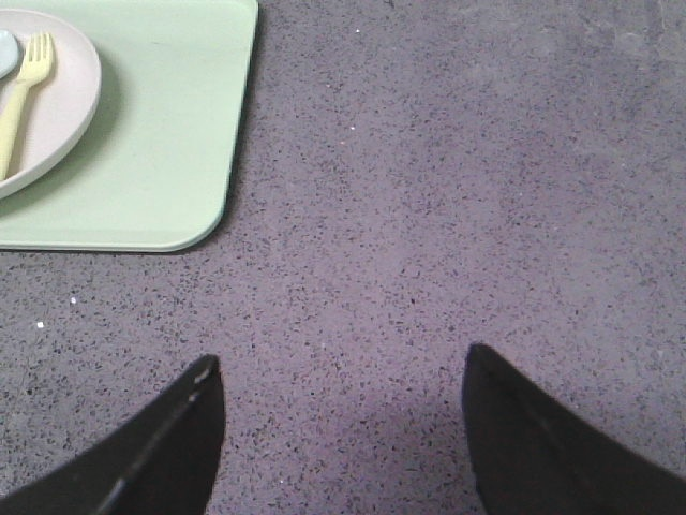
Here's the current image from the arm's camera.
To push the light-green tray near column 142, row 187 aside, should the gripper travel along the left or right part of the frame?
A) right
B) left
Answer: B
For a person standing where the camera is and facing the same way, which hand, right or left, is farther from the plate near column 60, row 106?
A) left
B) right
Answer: B
